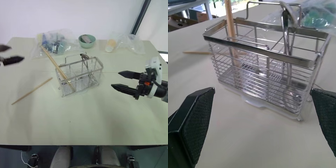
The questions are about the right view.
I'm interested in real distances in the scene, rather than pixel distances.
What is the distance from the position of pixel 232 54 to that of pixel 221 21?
3.32 inches

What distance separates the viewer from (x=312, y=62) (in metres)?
0.17

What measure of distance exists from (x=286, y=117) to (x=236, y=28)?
0.20 m

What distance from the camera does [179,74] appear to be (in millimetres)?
382

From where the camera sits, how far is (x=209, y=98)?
0.09 metres

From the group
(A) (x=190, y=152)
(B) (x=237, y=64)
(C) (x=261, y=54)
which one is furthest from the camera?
(B) (x=237, y=64)

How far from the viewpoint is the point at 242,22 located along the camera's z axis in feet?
0.87

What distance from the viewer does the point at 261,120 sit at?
26.5cm

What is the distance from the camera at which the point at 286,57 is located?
0.18 metres

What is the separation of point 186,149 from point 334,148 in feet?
0.25

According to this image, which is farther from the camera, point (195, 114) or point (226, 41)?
point (226, 41)

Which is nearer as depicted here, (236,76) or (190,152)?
(190,152)

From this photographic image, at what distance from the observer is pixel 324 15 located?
0.50 m

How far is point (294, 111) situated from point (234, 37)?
19.3cm

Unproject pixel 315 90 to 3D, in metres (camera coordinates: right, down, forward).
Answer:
(0.043, 0.005, 0.097)

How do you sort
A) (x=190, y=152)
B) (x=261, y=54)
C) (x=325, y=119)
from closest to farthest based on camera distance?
(x=190, y=152) → (x=325, y=119) → (x=261, y=54)

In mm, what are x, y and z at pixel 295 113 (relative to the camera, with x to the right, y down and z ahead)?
(80, 55, 262)

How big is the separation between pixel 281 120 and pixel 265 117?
29 mm

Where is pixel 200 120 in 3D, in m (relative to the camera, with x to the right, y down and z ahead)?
(-0.028, 0.020, 0.073)

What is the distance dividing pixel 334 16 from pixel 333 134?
0.54 m

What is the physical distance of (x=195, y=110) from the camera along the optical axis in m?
0.07

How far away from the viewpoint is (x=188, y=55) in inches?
17.92

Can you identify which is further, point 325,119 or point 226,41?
point 226,41
